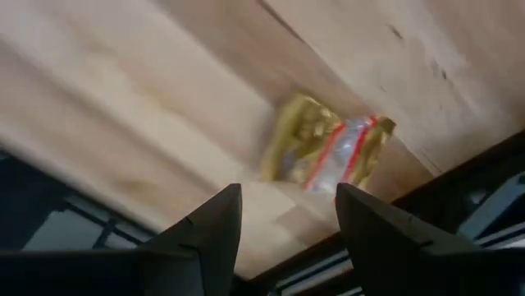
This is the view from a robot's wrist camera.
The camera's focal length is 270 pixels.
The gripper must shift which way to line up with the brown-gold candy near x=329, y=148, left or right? Right
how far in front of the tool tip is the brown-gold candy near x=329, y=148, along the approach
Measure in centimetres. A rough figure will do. About 8 cm
